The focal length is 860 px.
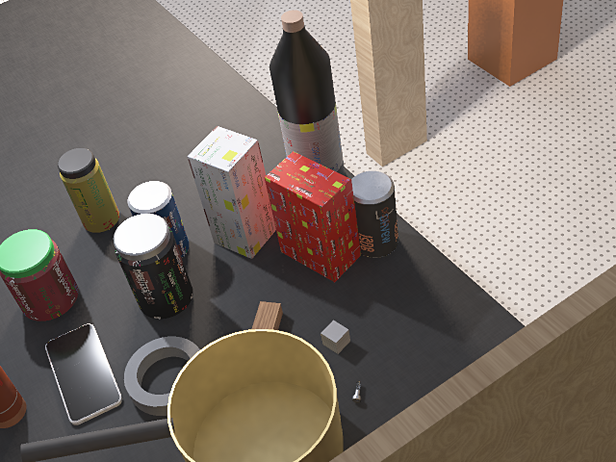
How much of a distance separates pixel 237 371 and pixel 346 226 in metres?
0.256

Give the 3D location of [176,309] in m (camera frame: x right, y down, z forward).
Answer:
(-0.189, 0.113, 1.232)

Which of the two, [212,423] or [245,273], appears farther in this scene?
[245,273]

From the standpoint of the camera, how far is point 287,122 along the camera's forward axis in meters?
1.269

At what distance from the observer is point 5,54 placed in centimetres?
176.9

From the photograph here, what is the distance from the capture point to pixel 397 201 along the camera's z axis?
2.586 meters

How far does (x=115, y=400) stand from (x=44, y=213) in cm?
42.1

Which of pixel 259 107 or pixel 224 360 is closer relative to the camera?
pixel 224 360

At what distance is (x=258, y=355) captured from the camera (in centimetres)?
110.3

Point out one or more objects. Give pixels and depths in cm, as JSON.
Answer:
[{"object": "box", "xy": [233, 191], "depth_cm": 119.4}, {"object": "jar", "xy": [37, 274], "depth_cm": 119.9}]

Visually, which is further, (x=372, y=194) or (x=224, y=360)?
(x=372, y=194)

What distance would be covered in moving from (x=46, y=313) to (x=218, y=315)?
25.5cm

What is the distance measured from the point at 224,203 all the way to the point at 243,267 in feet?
0.376

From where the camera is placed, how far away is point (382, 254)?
49.72 inches

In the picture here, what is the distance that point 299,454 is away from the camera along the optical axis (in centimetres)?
106.8

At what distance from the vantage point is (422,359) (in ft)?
3.753

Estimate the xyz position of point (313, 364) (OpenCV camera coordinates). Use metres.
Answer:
(0.007, 0.165, 1.067)

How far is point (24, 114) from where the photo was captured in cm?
162.2
